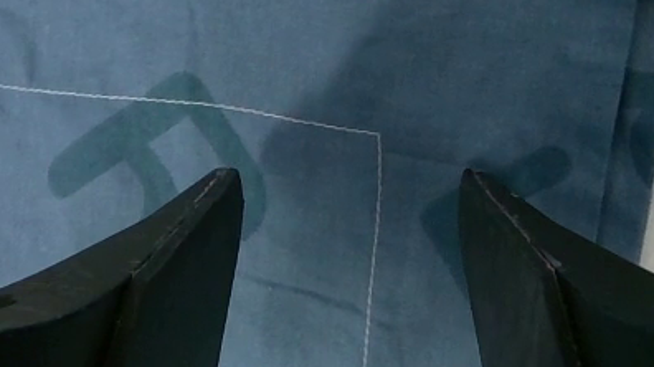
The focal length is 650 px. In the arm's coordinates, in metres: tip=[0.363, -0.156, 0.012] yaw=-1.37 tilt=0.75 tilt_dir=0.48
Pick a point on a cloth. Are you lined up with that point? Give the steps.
Cloth: pixel (47, 61)
Spot straight below the gripper: (354, 177)
Error right in the image ~ -0.086 m
Error up in the image ~ 0.026 m
Image right, in the arm's axes = (cos(yaw), sin(yaw)) = (cos(-1.37), sin(-1.37)) = (0.199, -0.980)
Image up, in the arm's axes = (-sin(yaw), cos(yaw)) = (0.980, 0.199)
Move = error right * image right + error up * image up = -0.086 * (0.199, -0.980) + 0.026 * (0.980, 0.199) = (0.008, 0.089) m
New position = tip + move = (0.363, -0.156) + (0.008, 0.089) = (0.371, -0.067) m
Length of the move = sqrt(0.008**2 + 0.089**2) = 0.089 m
Lined up (within 0.02 m)? 0.089 >= 0.02, so no
